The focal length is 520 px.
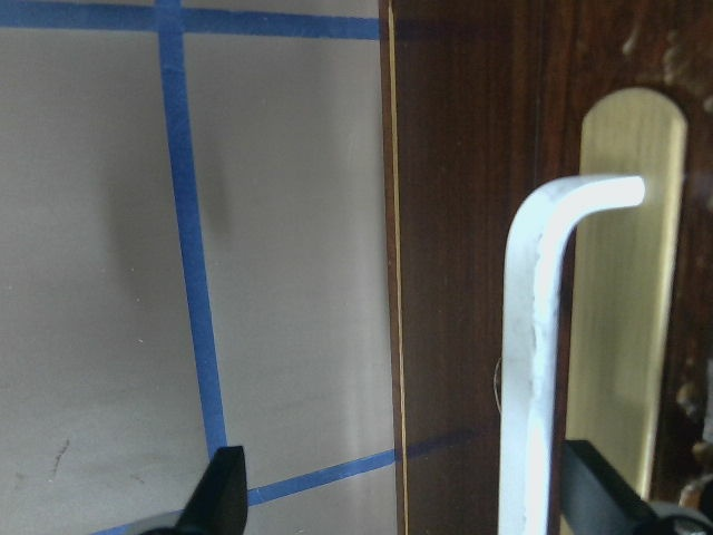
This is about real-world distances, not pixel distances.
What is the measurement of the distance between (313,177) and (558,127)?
0.131 meters

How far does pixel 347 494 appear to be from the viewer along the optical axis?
1.007 feet

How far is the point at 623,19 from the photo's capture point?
0.131 metres

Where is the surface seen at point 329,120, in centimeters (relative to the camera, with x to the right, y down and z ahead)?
(-1.5, -7.3, 25.4)

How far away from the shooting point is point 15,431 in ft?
0.753

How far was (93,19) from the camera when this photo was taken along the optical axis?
20.8 cm

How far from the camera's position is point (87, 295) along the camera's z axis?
0.229 m

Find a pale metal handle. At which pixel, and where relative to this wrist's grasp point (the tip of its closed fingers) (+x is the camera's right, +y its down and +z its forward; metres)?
(535, 368), offset (0.032, -0.032, -0.029)

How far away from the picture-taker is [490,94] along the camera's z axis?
181 mm

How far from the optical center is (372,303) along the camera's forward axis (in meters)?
0.285

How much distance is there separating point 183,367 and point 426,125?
16.2 centimetres

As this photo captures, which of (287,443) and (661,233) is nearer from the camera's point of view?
(661,233)

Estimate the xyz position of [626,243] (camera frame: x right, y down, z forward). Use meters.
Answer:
(0.069, -0.007, 0.133)

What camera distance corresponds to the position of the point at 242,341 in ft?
0.856

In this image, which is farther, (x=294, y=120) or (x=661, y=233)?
(x=294, y=120)

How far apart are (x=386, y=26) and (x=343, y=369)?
0.178m

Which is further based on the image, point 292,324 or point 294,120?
point 292,324

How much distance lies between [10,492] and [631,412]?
0.259 meters
